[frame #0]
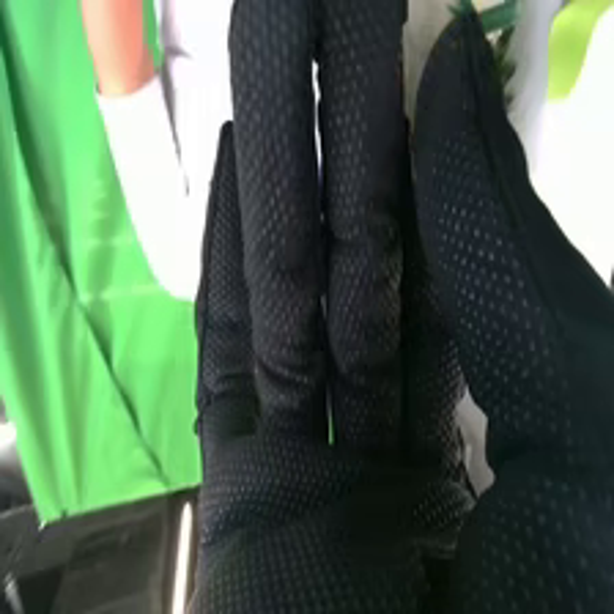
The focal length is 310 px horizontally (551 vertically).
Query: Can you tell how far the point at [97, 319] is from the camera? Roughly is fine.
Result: around 103 cm
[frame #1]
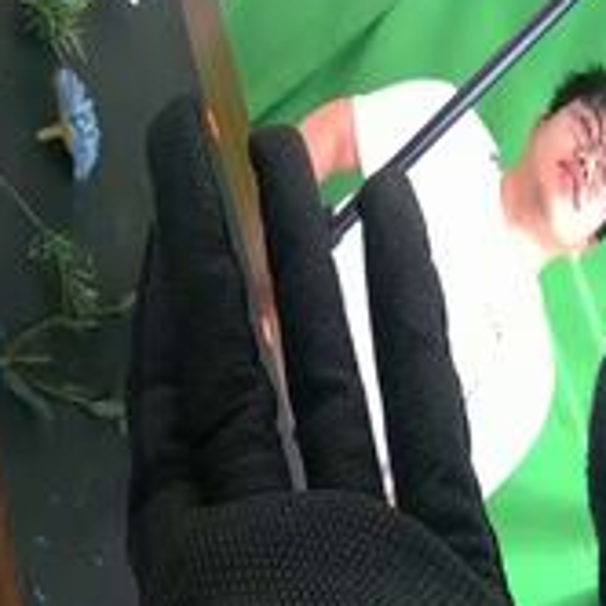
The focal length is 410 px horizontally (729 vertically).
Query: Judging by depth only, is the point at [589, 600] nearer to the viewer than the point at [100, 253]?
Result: nope
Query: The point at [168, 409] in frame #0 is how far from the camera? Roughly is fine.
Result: around 117 cm
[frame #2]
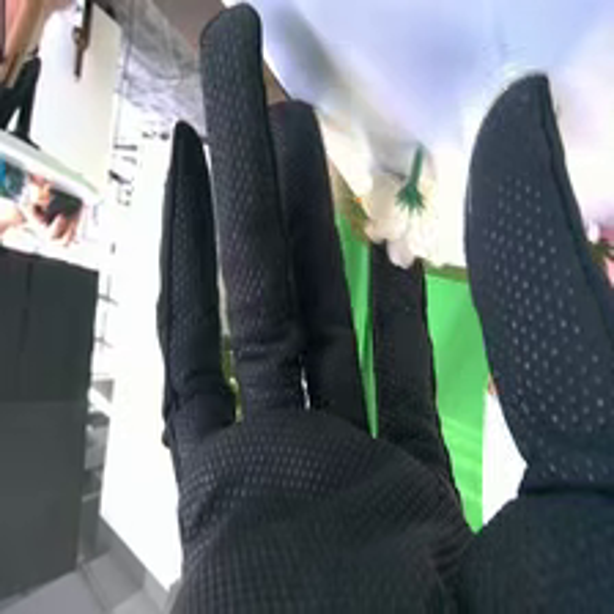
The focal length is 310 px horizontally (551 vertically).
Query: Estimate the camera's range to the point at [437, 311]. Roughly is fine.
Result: around 95 cm
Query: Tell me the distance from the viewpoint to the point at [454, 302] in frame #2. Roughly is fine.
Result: around 93 cm
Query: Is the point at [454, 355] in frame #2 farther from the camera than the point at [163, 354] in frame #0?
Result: nope
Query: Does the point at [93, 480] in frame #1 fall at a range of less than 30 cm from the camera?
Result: yep
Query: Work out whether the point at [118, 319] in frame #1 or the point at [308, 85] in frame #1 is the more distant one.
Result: the point at [308, 85] in frame #1
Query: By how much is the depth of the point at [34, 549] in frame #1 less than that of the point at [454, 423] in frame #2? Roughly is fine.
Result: 76 cm
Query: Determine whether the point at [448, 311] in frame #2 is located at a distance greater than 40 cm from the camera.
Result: yep
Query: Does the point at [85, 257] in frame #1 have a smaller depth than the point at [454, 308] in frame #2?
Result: yep
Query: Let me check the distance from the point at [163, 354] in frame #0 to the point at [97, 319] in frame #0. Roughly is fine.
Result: around 22 cm
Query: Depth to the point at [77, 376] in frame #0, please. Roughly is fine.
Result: around 105 cm
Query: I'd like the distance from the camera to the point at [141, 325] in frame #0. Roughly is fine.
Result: around 108 cm
